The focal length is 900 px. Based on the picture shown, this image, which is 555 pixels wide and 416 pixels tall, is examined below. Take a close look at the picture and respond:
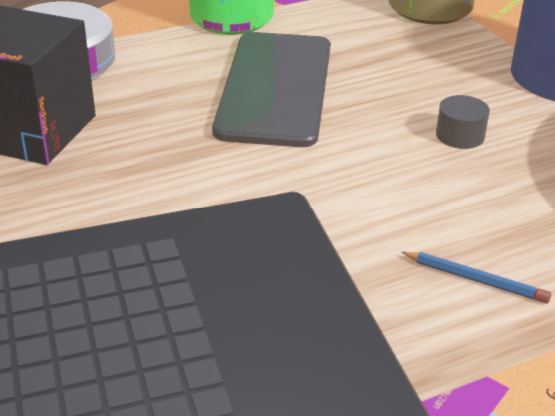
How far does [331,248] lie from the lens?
1.682 ft

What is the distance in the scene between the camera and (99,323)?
0.463 meters

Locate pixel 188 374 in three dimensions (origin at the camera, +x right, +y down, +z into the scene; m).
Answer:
(-0.043, 0.080, 0.436)

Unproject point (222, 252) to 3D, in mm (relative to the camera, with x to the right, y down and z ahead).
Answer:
(-31, 25, 508)

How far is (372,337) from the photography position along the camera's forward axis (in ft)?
1.504

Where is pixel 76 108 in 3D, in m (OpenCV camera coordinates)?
(-0.137, -0.068, 0.613)

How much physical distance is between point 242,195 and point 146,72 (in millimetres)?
175

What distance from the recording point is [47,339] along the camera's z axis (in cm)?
45.3

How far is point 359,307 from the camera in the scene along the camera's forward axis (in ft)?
1.560

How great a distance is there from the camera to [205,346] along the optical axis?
45.1 centimetres

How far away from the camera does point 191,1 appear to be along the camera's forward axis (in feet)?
2.438

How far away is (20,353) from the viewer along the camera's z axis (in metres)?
0.445

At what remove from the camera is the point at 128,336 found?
0.456 meters
